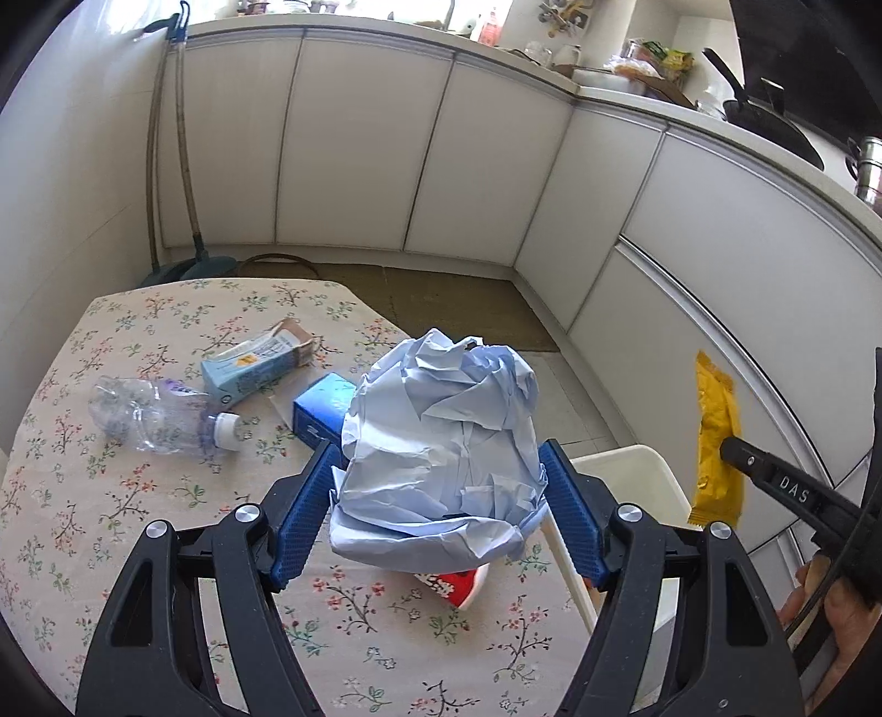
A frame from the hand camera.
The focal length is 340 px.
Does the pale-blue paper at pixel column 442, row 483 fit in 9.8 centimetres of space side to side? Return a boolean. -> True
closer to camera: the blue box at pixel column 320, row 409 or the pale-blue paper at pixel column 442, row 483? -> The pale-blue paper.
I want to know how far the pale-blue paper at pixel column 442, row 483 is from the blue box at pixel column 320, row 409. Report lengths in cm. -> Approx. 21.0 centimetres.
